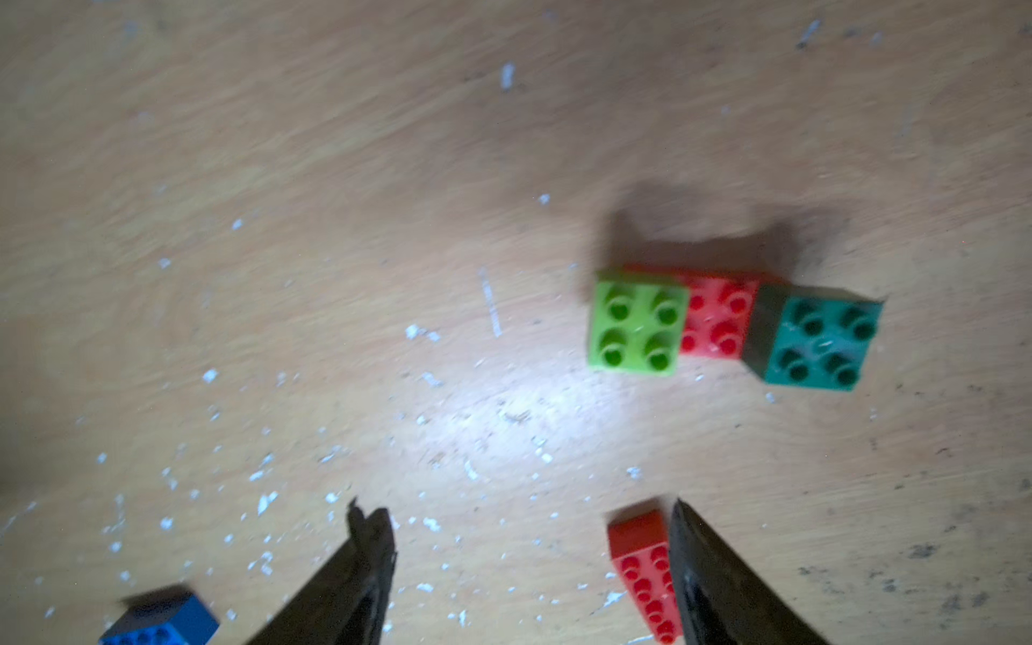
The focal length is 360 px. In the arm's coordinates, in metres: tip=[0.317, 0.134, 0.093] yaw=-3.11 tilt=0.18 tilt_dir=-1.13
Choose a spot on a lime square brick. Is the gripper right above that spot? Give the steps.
Lime square brick: pixel (639, 303)
Where the gripper would land: (537, 376)
Offset right in the image: about 0.035 m
Offset up in the image: about 0.045 m
Image right, in the arm's axes = (cos(yaw), sin(yaw)) = (cos(-3.11), sin(-3.11)) = (-1.000, -0.032)
Image up, in the arm's axes = (-sin(yaw), cos(yaw)) = (0.032, -1.000)
Move = offset right * image right + offset up * image up = 0.035 * (-1.000, -0.032) + 0.045 * (0.032, -1.000) = (-0.034, -0.046) m
Goal = tip + move = (0.317, 0.134) + (-0.034, -0.046) = (0.283, 0.088) m
Distance to move = sqrt((-0.034)^2 + (-0.046)^2) = 0.057 m
Lined up (within 0.02 m)? 0.057 >= 0.02, so no
